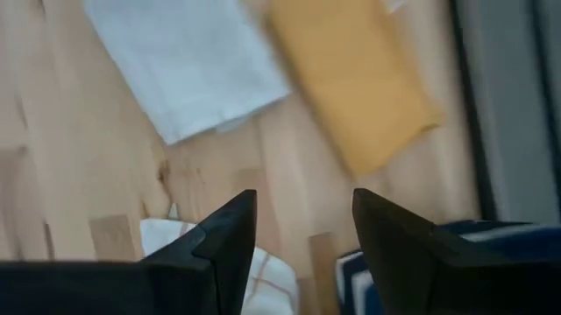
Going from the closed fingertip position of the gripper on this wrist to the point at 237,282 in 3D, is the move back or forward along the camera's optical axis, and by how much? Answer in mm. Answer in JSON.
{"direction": "back", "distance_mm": 33}

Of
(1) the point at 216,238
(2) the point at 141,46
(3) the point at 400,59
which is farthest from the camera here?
(3) the point at 400,59

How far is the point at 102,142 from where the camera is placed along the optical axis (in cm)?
34.8

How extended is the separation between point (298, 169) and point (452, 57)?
0.291 m

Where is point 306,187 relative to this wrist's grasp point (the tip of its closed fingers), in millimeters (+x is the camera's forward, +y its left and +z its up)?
(281, -26, -24)

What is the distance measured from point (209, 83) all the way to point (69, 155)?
0.636 feet

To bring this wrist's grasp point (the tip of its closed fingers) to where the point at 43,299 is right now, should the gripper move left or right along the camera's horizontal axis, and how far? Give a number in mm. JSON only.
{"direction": "left", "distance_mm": 40}

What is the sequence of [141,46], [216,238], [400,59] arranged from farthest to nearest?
[400,59] > [141,46] > [216,238]

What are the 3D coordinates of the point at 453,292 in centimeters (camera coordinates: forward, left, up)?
(5.5, -3.4, -2.7)

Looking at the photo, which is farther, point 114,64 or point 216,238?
point 114,64

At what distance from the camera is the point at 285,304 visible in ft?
1.087

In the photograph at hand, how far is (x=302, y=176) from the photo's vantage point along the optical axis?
0.389 metres

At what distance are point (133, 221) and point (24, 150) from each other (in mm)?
151

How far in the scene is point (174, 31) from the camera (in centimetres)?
32.2

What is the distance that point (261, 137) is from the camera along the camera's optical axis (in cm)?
38.0

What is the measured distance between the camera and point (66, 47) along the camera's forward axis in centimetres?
34.0

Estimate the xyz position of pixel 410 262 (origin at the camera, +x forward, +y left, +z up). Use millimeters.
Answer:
(69, -32, -26)

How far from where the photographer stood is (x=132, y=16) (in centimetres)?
31.2

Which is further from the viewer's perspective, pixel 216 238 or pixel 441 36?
pixel 441 36

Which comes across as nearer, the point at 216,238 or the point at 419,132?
the point at 216,238

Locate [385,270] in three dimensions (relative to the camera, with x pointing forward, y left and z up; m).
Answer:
(0.082, -0.031, -0.033)

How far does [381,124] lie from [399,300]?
340 mm

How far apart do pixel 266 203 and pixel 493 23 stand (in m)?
0.435

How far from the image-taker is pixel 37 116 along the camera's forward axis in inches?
13.19

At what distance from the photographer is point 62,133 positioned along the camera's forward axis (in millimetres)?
340

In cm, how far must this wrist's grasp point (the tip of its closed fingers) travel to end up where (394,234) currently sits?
3.9

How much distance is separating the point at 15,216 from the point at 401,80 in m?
0.521
